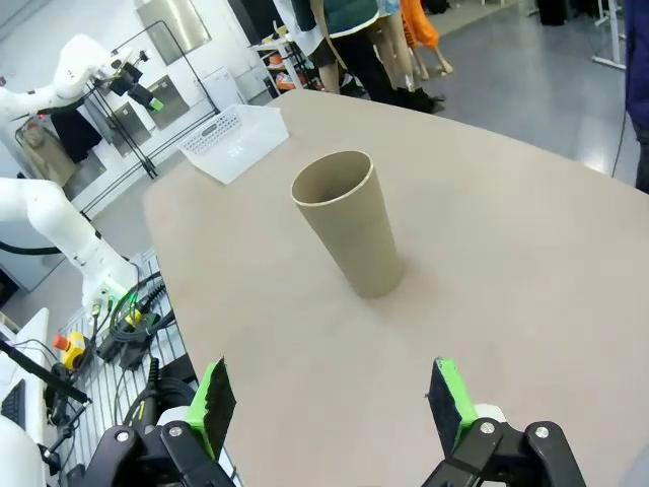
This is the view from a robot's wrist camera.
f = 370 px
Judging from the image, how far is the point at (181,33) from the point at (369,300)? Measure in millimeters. 4096 mm
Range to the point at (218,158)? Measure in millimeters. 743 mm
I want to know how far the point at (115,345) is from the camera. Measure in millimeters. 761 mm
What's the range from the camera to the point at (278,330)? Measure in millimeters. 455 mm
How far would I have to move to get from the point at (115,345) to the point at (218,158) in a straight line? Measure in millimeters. 501 mm
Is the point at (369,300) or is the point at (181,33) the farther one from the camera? the point at (181,33)
